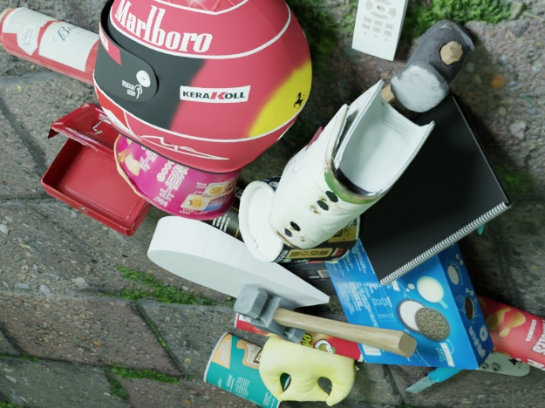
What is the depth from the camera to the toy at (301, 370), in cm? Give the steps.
Edges: (259, 360), (352, 387)
Physical span across the line of sight ≈ 16.5 cm
Apparent span = √((352 - 259)² + (387 - 360)²) = 97 px
Focal length ≈ 800 px
Depth = focal length × physical span / apparent span = 800 × 16.5 / 97 = 136.1 cm
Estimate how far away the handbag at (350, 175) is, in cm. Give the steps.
Edges: (402, 114), (282, 241)
Physical span across the line of sight ≈ 19.2 cm
Apparent span = √((402 - 282)² + (241 - 114)²) = 175 px
Depth = focal length × physical span / apparent span = 800 × 19.2 / 175 = 87.8 cm
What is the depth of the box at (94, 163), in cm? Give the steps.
Edges: (72, 111), (131, 236)
Physical span across the line of sight ≈ 20.3 cm
Apparent span = √((131 - 72)² + (236 - 111)²) = 138 px
Depth = focal length × physical span / apparent span = 800 × 20.3 / 138 = 117.7 cm
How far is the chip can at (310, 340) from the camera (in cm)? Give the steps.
Edges: (234, 320), (361, 354)
Physical span across the line of sight ≈ 21.5 cm
Apparent span = √((361 - 234)² + (354 - 320)²) = 131 px
Depth = focal length × physical span / apparent span = 800 × 21.5 / 131 = 131.3 cm
